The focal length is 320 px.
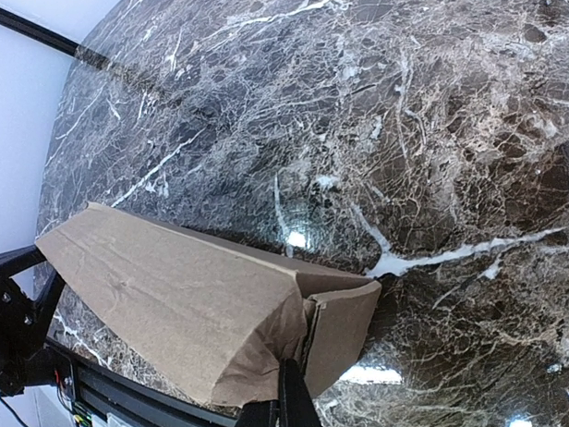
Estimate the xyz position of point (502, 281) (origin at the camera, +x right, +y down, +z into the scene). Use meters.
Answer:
(0.114, 0.035, 0.136)

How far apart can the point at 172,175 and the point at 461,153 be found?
0.791 feet

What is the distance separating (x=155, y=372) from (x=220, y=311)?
0.726 ft

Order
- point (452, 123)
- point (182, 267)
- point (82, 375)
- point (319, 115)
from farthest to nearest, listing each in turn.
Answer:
1. point (82, 375)
2. point (319, 115)
3. point (452, 123)
4. point (182, 267)

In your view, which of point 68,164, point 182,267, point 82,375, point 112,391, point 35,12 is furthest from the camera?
point 35,12

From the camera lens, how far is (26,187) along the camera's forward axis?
1.790 feet

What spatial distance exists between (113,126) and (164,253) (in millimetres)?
340

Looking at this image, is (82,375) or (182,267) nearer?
(182,267)

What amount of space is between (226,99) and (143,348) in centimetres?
22.6

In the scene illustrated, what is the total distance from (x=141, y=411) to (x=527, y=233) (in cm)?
35.8

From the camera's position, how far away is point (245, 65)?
0.259m

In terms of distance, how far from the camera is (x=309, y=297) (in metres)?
0.104

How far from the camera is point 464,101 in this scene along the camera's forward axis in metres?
0.160

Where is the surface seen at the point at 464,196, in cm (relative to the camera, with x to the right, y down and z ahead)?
(9.8, -0.9, 15.4)

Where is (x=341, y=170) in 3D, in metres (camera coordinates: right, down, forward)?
(0.036, -0.027, 0.196)

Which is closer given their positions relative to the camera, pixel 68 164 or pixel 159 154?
pixel 159 154

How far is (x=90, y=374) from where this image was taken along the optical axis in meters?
0.321

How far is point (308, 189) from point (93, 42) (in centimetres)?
67.2

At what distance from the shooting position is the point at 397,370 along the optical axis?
0.155m

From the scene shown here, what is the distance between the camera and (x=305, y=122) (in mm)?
216

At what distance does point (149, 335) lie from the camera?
93 mm

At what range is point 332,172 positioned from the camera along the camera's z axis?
199 millimetres

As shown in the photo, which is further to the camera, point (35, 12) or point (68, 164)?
point (35, 12)
